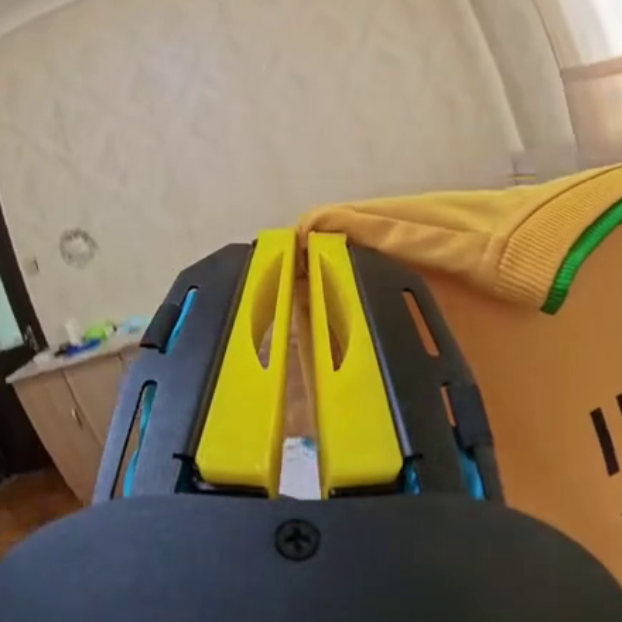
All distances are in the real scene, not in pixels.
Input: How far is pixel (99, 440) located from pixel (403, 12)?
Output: Just about 3.16 meters.
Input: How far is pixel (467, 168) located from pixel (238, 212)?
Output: Just about 1.46 meters.
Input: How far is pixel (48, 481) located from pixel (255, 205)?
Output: Just about 2.44 meters.
